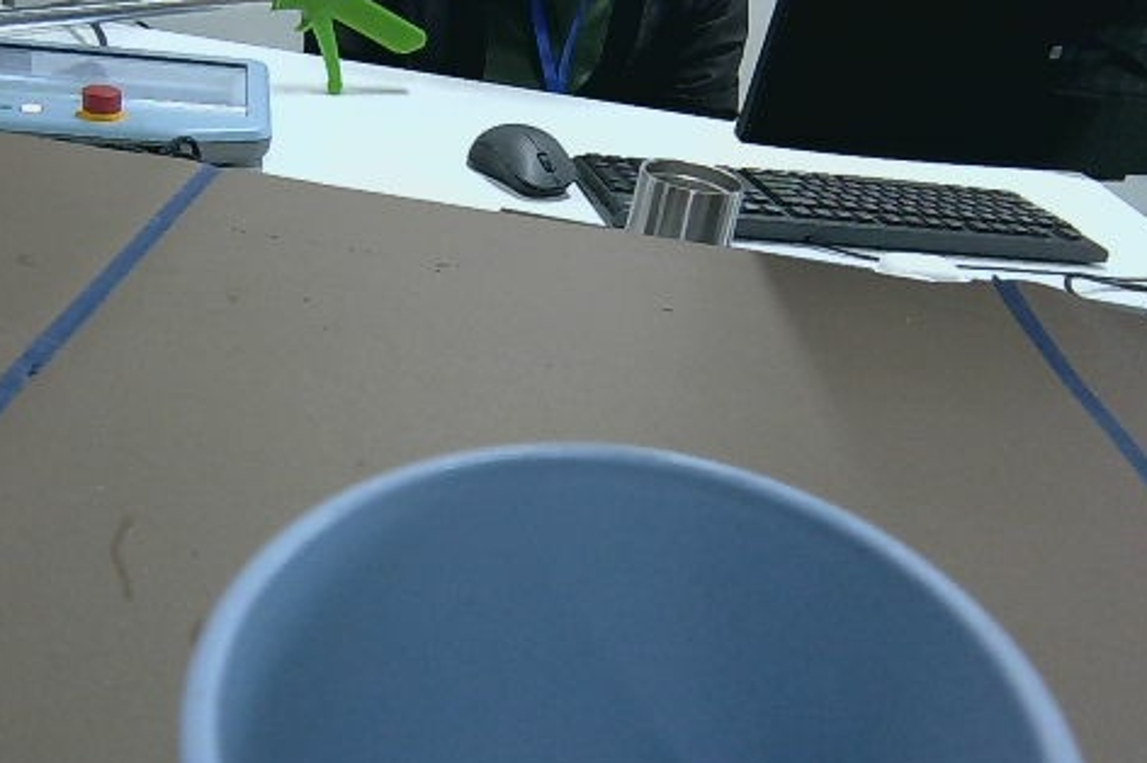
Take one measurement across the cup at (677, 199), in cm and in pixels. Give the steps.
True span ≈ 5.5 cm
Opposite edges: (636, 193), (739, 210)
Apparent span = √((739 − 636)² + (210 − 193)²) = 104 px
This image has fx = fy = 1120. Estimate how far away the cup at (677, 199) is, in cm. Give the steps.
Depth = focal length × true span / apparent span = 1120 × 5.5 / 104 = 59.2 cm
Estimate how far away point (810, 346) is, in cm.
47.5
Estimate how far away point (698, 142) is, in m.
1.13
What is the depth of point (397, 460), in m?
0.35
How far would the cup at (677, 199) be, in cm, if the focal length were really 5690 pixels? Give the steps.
Depth = focal length × true span / apparent span = 5690 × 5.5 / 104 = 300.9 cm
